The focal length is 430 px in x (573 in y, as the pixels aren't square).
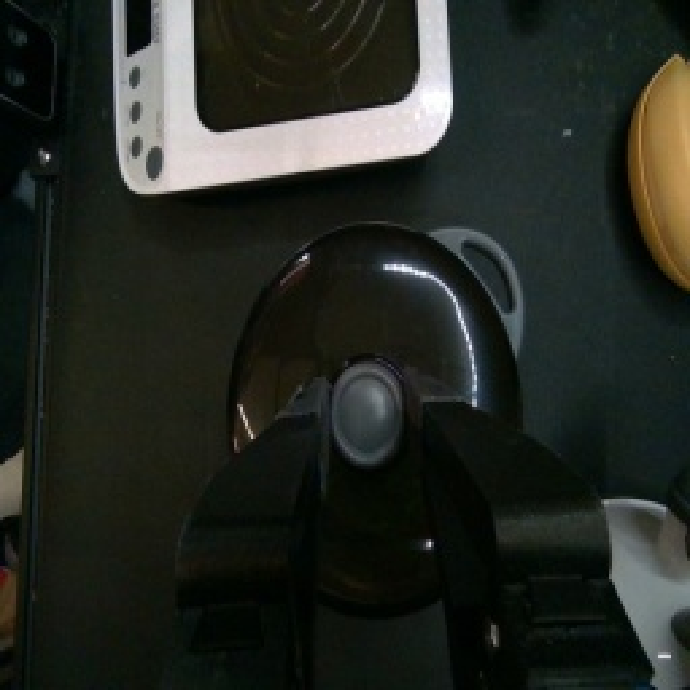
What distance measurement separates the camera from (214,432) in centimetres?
27.1

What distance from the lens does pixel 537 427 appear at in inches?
9.40

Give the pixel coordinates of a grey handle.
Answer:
[497,273]

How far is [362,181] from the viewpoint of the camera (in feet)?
0.86

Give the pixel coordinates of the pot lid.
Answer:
(365, 338)
